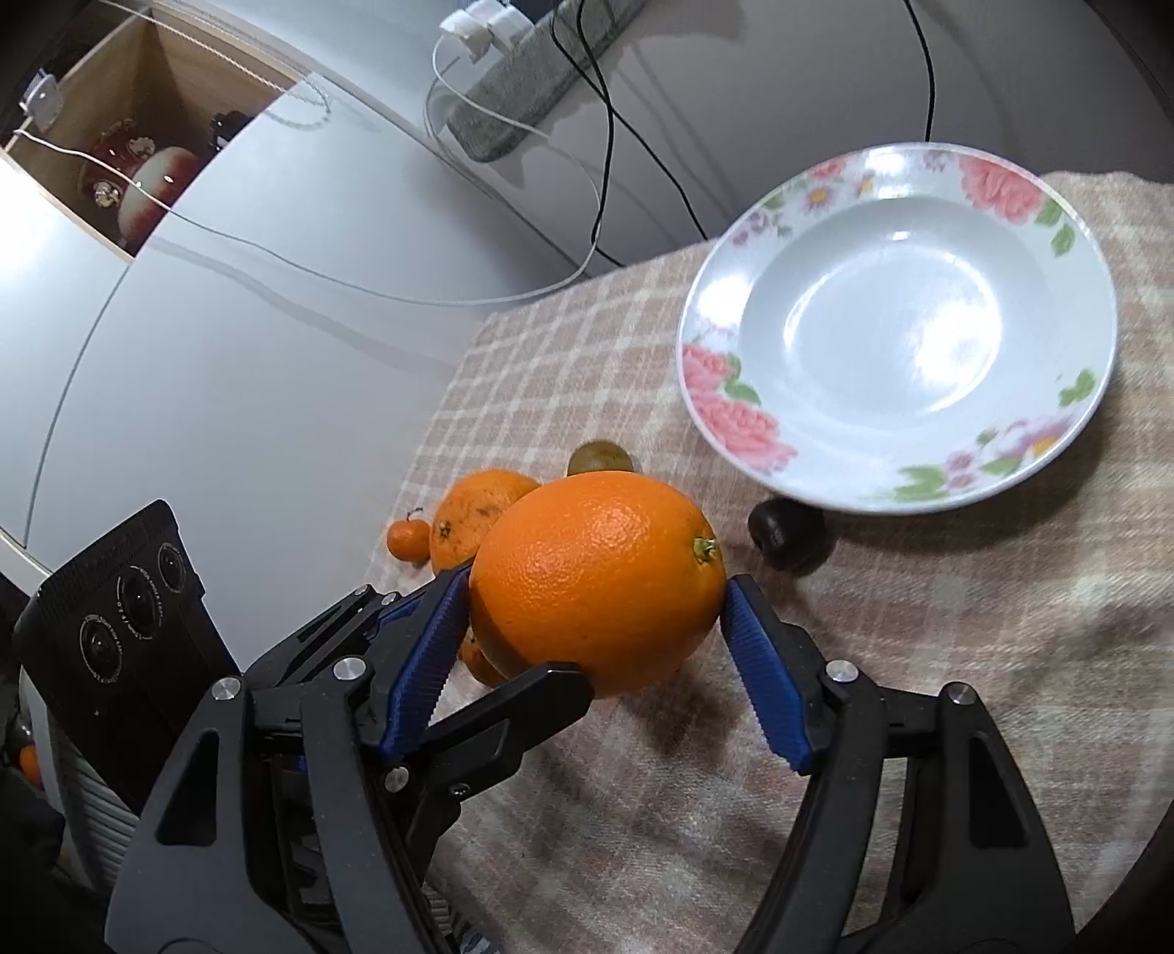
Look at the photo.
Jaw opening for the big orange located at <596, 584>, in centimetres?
6.3 cm.
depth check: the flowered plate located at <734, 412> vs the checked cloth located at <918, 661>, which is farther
The flowered plate.
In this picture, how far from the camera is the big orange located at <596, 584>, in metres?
0.095 m.
